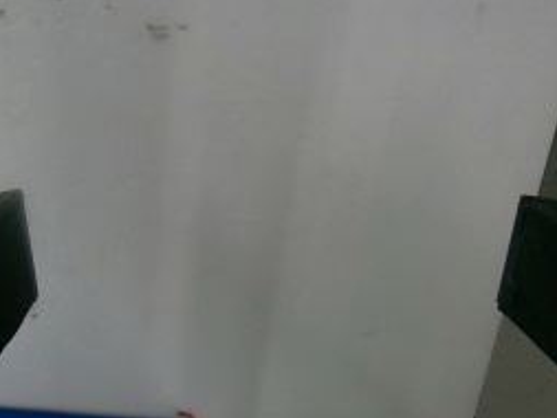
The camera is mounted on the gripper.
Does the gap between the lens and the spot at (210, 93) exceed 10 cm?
Yes
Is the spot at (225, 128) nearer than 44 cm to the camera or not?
Yes
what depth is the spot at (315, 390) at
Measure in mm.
About 245 mm
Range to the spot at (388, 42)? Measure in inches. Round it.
About 7 in
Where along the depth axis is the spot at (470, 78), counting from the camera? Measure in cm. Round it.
About 20 cm
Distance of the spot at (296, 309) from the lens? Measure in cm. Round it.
About 23 cm
